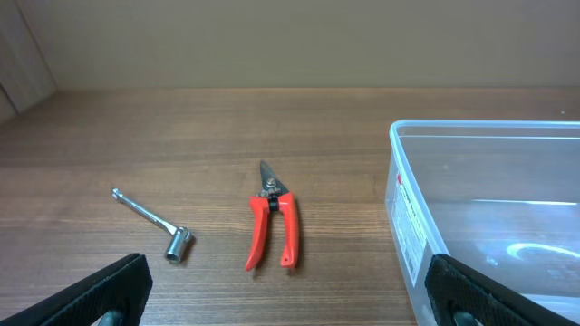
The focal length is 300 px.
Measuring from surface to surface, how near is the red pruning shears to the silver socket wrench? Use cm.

6.2

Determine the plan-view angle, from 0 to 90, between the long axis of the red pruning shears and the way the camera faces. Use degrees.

0

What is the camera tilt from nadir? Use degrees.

53

